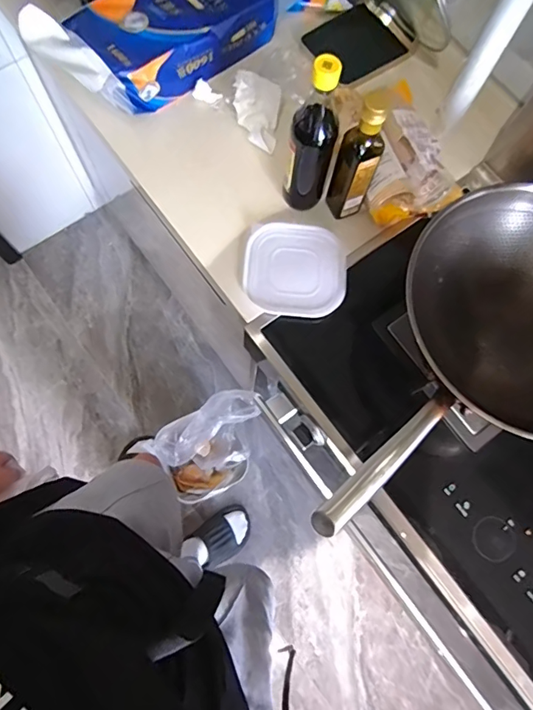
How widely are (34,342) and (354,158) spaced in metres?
1.291

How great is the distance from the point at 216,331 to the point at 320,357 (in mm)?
620

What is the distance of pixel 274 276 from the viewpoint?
0.717 metres

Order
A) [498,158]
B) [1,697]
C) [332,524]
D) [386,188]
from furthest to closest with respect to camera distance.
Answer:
1. [498,158]
2. [386,188]
3. [332,524]
4. [1,697]

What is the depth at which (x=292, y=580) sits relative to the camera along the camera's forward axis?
1.375 m

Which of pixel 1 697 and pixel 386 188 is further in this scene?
pixel 386 188

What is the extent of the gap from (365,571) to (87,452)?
0.933 meters

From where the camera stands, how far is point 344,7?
0.855 meters

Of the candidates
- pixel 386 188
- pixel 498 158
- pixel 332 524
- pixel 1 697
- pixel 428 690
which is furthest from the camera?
pixel 428 690

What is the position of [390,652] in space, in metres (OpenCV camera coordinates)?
(0.357, 0.859, 1.341)

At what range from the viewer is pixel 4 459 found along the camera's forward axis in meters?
0.668

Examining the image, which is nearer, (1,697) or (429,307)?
(1,697)

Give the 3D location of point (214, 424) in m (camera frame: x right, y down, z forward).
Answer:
(-0.127, 0.170, 1.135)

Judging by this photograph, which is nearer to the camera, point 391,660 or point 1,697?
point 1,697

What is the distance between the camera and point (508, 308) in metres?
0.656

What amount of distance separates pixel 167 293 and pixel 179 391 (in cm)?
37.8

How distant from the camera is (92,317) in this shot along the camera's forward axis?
5.209 feet

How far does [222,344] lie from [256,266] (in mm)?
837

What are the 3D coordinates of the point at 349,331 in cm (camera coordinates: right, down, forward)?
(17.6, -5.0, 98.5)

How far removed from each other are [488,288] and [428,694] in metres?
1.244

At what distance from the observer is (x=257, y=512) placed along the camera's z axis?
4.694ft

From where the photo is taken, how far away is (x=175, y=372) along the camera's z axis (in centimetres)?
154.1

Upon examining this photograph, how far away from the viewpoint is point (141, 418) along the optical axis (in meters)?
1.505
